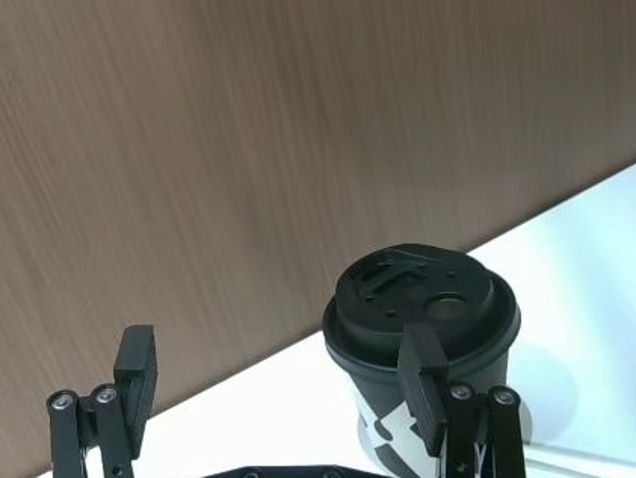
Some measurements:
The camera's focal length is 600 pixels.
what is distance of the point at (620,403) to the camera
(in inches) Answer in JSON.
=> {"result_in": 13.4}
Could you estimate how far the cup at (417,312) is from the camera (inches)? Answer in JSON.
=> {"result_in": 10.5}
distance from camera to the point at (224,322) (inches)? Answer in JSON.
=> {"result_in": 16.3}
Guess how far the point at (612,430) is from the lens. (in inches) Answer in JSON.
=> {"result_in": 12.8}
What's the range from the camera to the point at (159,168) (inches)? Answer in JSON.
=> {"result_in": 14.0}
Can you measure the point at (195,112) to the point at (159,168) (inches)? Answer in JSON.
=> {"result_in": 1.6}
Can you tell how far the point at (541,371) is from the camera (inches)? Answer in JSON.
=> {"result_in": 14.6}
